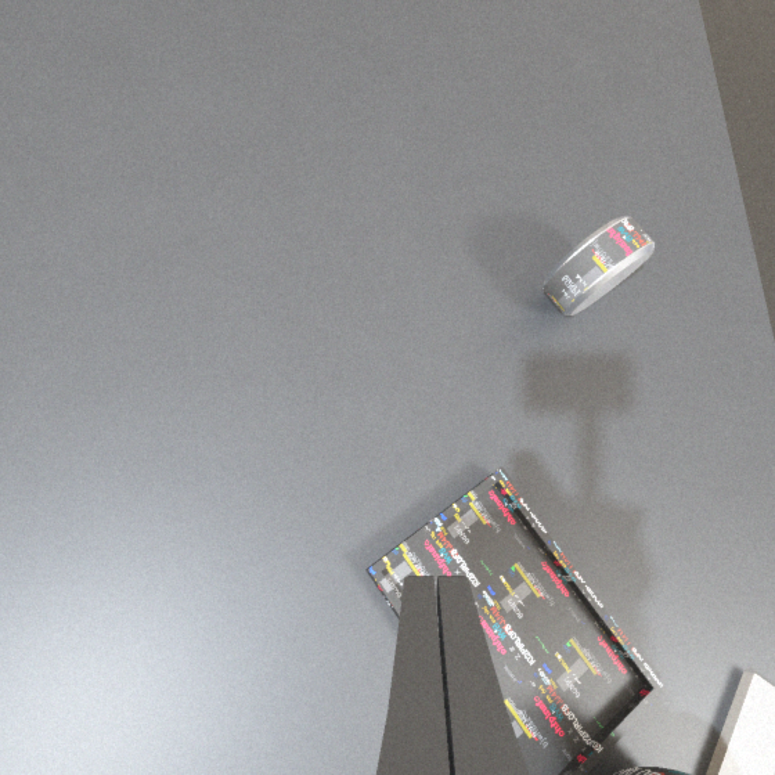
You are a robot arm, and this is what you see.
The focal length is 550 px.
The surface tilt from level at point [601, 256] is 32 degrees.
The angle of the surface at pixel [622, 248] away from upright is 79 degrees.
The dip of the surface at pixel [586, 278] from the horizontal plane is 56 degrees.
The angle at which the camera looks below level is 69 degrees.
